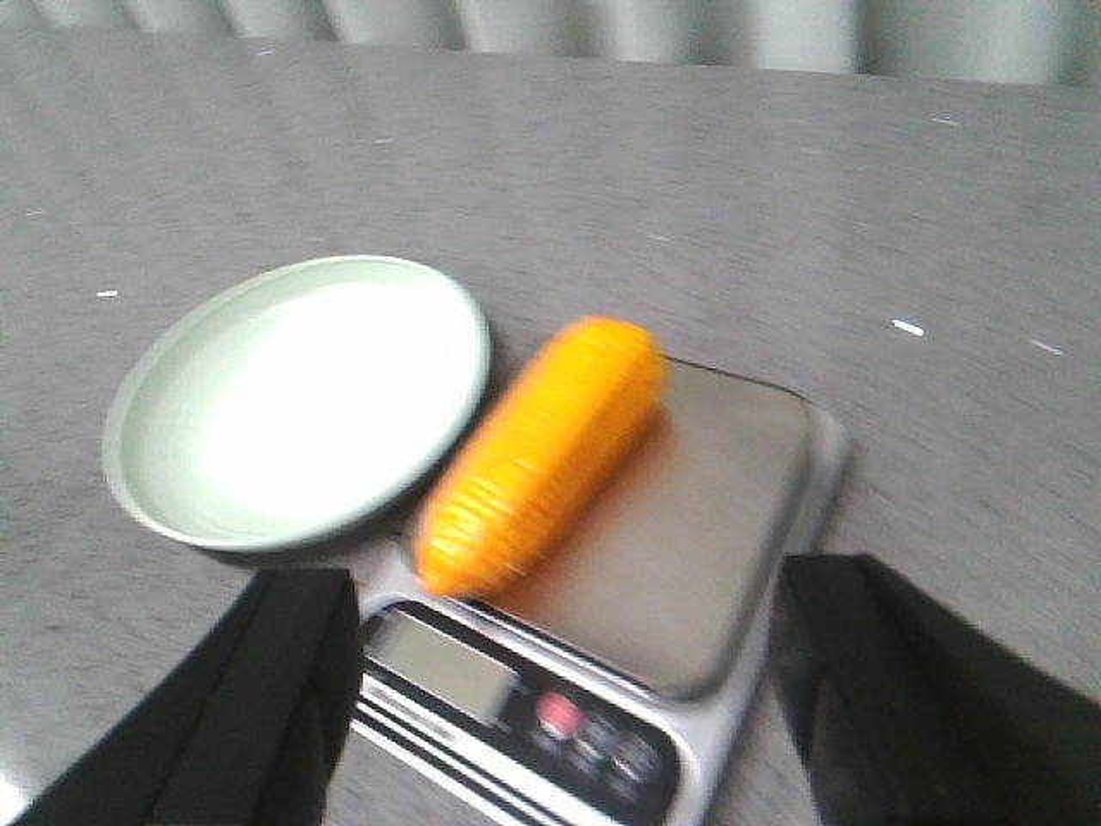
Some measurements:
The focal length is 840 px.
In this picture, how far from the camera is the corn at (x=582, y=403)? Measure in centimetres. 32.1cm
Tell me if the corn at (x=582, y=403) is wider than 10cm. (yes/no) no
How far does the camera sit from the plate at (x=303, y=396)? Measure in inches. 18.0in
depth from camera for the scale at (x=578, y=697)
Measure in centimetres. 30.1cm
